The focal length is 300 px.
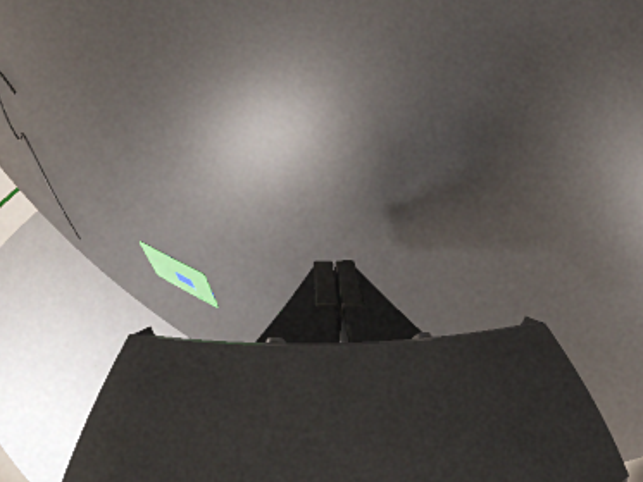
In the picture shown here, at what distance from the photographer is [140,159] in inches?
6.12

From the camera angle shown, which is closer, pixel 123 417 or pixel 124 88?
pixel 123 417

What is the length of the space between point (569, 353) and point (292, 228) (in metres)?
0.171

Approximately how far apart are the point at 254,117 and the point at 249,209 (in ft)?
0.169

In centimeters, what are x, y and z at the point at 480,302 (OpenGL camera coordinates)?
(7.4, -2.8, -12.3)

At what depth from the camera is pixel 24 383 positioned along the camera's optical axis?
438 mm

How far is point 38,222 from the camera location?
730mm

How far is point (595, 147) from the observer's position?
0.196 ft

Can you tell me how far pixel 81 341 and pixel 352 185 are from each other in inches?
33.53

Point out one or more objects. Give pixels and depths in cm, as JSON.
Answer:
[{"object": "card", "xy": [183, 272], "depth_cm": 24.2}]

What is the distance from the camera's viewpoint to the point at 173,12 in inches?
3.22

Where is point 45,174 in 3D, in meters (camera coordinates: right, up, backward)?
(-0.381, 0.094, -0.277)

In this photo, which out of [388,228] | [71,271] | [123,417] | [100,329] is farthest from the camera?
[71,271]

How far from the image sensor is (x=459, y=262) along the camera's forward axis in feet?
0.373

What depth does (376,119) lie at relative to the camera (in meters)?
0.089

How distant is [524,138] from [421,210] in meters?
0.046

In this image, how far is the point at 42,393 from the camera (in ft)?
1.471
